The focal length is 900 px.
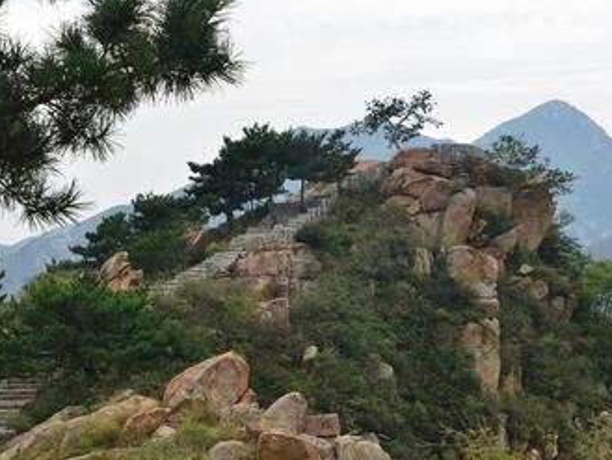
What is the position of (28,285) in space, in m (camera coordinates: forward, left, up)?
(16.42, 5.22, -1.04)

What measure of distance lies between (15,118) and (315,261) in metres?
17.9

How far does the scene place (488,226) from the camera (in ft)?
90.5

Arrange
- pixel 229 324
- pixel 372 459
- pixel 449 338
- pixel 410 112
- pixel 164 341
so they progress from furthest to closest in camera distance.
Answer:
pixel 410 112
pixel 449 338
pixel 229 324
pixel 164 341
pixel 372 459

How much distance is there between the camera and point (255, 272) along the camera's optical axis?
69.6ft

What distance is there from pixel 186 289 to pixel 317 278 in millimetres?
4844

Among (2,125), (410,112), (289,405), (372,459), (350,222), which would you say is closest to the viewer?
(2,125)

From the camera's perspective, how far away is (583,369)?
80.7ft

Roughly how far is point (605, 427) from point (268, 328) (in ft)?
45.1

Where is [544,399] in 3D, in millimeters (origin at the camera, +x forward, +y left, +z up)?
(22507, -5786, -4164)

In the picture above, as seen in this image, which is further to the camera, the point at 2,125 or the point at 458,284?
the point at 458,284

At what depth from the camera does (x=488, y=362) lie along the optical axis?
2211 centimetres

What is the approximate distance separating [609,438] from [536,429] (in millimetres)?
16743

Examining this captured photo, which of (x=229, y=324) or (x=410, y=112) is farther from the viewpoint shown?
(x=410, y=112)

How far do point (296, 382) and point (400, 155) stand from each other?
1610cm

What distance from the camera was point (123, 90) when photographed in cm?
539

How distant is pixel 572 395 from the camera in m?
23.5

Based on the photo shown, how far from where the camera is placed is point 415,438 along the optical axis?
16.9 meters

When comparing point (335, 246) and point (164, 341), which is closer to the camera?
point (164, 341)

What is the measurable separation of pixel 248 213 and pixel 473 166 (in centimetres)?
737

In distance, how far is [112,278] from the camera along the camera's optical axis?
20722 mm

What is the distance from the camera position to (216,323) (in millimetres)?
17085

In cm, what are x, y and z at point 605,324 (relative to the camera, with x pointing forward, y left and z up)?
(2816, -898, -291)
